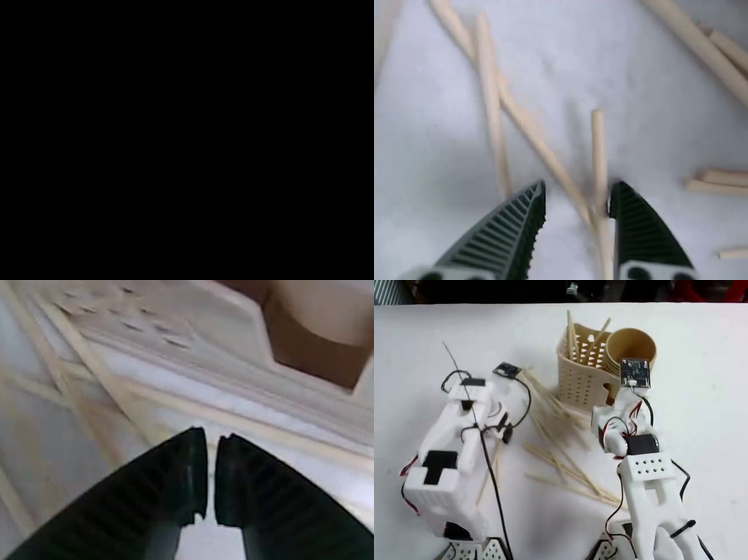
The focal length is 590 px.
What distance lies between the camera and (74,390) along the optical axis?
9.33 inches

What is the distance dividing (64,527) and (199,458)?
0.04 metres

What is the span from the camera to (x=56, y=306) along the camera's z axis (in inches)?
9.55

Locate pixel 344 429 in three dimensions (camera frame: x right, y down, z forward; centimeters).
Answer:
(5.6, 0.4, 20.8)

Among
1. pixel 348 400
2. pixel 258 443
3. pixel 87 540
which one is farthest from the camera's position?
pixel 258 443

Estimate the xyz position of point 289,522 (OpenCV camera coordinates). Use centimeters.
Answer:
(1.9, 1.9, 10.8)

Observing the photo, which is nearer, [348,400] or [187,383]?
[348,400]

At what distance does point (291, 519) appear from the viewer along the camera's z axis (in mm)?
109

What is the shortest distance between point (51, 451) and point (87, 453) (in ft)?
0.05

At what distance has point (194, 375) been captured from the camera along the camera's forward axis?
226 millimetres

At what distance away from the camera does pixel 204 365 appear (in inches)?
8.16

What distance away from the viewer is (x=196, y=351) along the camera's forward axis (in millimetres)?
185

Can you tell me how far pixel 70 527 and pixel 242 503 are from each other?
0.118ft

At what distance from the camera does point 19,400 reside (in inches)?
9.55

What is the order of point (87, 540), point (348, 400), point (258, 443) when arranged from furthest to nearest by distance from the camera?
1. point (258, 443)
2. point (348, 400)
3. point (87, 540)

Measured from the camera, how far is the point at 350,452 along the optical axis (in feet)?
0.69

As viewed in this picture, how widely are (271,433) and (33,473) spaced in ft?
0.30

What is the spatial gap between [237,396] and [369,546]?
12.8 cm

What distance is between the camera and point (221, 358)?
180 millimetres

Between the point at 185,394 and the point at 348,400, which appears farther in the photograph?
the point at 185,394

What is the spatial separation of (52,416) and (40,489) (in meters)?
0.03

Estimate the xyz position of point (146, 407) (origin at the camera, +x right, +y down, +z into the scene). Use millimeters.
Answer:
(-16, -5, 230)

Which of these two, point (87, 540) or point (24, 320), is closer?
point (87, 540)
